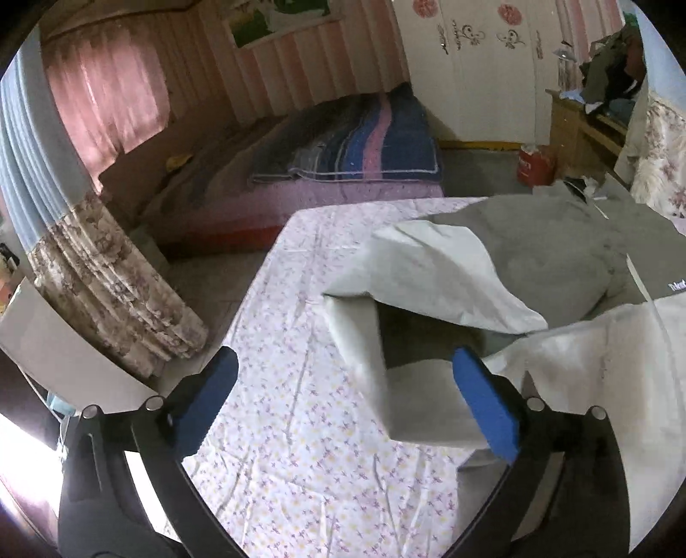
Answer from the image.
depth from camera for the spot at pixel (227,339)
Measure in millimetres. No need to be exact. 277mm.
depth from camera for the spot at pixel (347,159)
Measure in millimetres. No need to be exact. 1108mm.
depth from camera for the spot at pixel (174,278)
Measure in millimetres. No need to be exact. 1711mm.
depth from camera for the spot at pixel (312,435)
Measure in millimetres. No need to be exact. 183mm.
depth from camera for the spot at pixel (414,125)
Measure in millimetres. No need to be exact. 1252mm.
depth from camera for the spot at pixel (380,90)
Measure in millimetres. No need to be exact. 2361mm.
